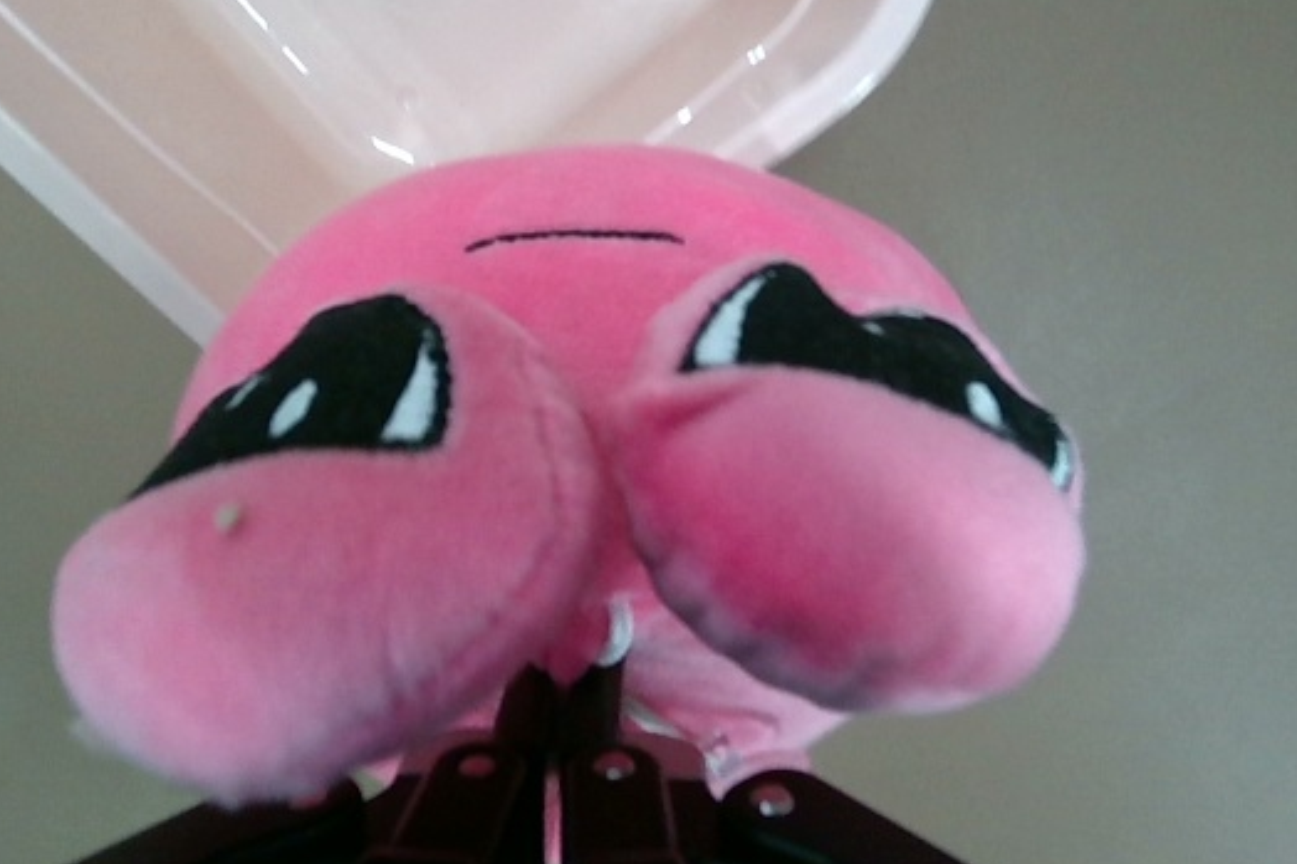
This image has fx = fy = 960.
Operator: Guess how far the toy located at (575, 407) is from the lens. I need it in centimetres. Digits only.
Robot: 14.5
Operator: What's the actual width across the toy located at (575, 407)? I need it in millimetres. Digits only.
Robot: 130
